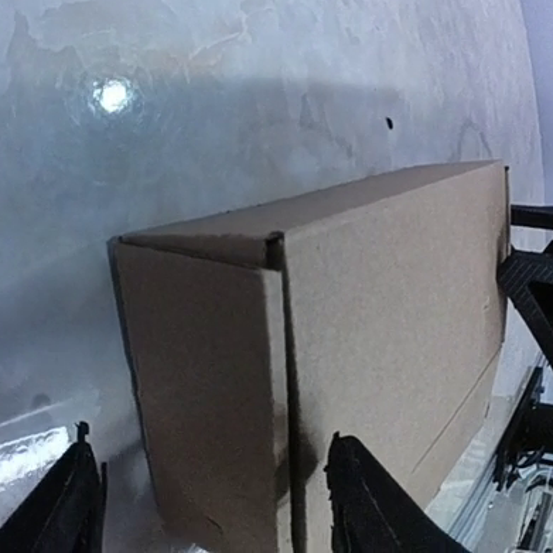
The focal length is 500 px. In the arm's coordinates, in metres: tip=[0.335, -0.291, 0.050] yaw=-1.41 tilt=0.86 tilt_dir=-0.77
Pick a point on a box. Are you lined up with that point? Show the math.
Box: pixel (289, 323)
Going straight down, the gripper lands at: (106, 409)
Error right in the image ≈ 0.009 m
Error up in the image ≈ 0.030 m
Image right, in the arm's axes = (cos(yaw), sin(yaw)) = (cos(-1.41), sin(-1.41)) = (0.160, -0.987)
Image up, in the arm's axes = (-sin(yaw), cos(yaw)) = (0.987, 0.160)
Move = error right × image right + error up × image up = 0.009 × (0.160, -0.987) + 0.030 × (0.987, 0.160) = (0.031, -0.004) m
New position = tip + move = (0.335, -0.291) + (0.031, -0.004) = (0.366, -0.295) m
Length of the move = √(0.031² + (-0.004)²) = 0.031 m
Lined up (within 0.02 m)? 0.031 ≥ 0.02, so no
